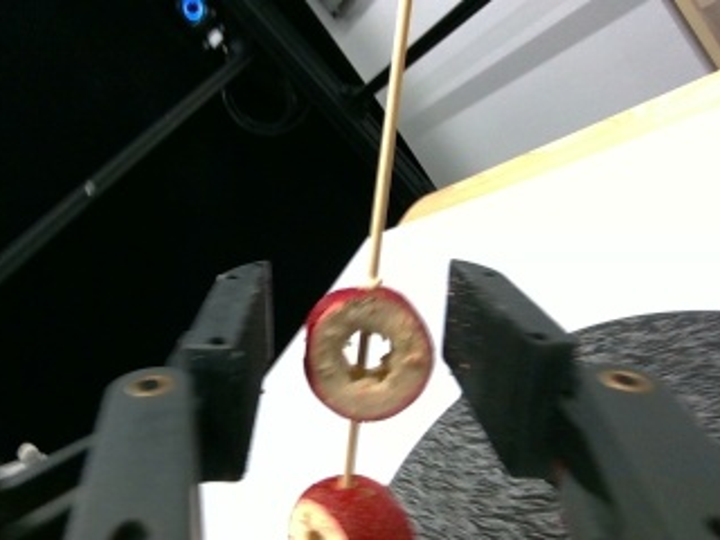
farther one between the point at x=430, y=401 and the point at x=388, y=327 = the point at x=430, y=401
the point at x=304, y=154 distance from lens = 158.5 cm
depth of the point at x=538, y=412 = 7.3 cm
